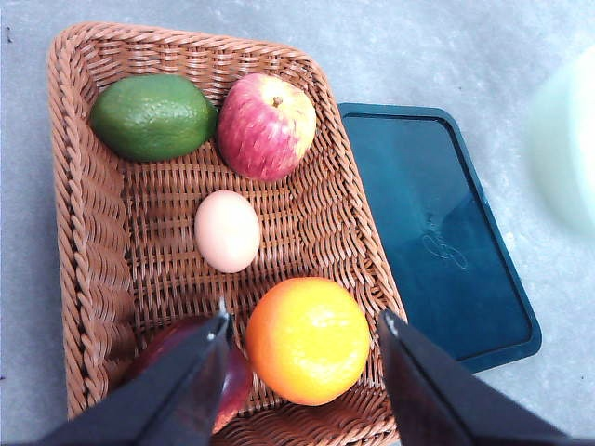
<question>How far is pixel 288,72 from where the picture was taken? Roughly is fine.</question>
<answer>14in</answer>
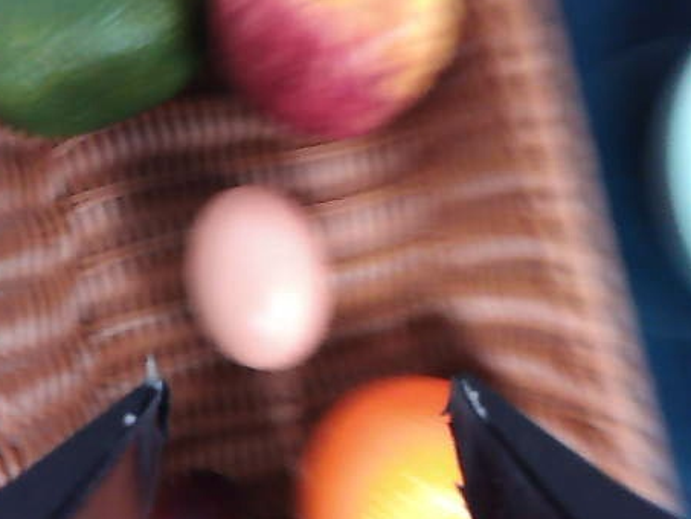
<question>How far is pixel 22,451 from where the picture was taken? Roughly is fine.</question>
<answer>8in</answer>
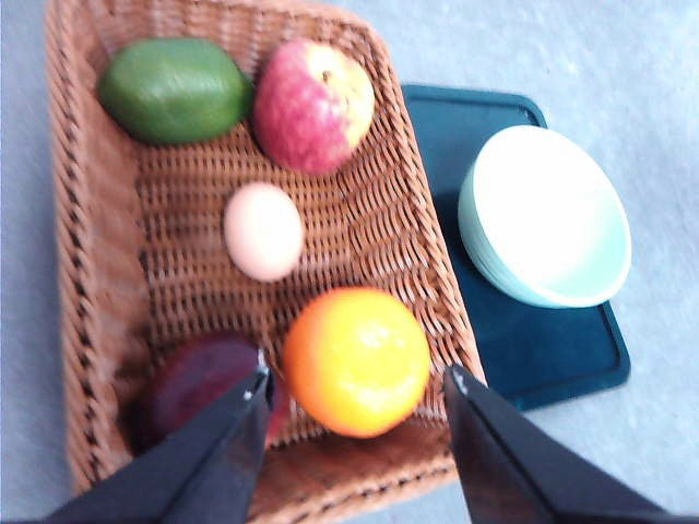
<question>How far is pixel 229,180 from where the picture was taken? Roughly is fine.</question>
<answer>12in</answer>
